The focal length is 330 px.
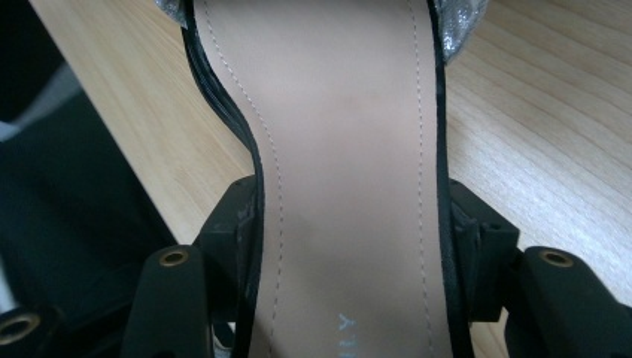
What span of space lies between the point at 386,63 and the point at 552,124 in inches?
4.10

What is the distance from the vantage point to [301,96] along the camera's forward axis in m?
0.09

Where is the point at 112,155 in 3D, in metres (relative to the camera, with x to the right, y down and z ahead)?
(-0.158, -0.018, 0.252)

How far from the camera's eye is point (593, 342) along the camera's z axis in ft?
0.15

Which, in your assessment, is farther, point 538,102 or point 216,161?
point 216,161

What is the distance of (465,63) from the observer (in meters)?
0.16

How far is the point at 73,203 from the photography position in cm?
24.8

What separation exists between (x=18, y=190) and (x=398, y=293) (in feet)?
1.08

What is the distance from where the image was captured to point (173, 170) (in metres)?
0.21

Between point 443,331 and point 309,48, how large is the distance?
7.8cm

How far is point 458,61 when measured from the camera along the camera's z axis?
0.541ft

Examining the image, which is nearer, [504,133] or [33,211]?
[504,133]

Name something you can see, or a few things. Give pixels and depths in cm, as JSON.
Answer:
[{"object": "sandal", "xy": [343, 163], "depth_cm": 8.2}]

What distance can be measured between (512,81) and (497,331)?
11.2 cm

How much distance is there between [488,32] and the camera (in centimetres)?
16.3

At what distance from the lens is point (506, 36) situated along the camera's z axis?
15.9 centimetres

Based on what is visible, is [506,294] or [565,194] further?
[565,194]

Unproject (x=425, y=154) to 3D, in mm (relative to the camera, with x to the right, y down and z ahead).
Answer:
(28, -6, 81)
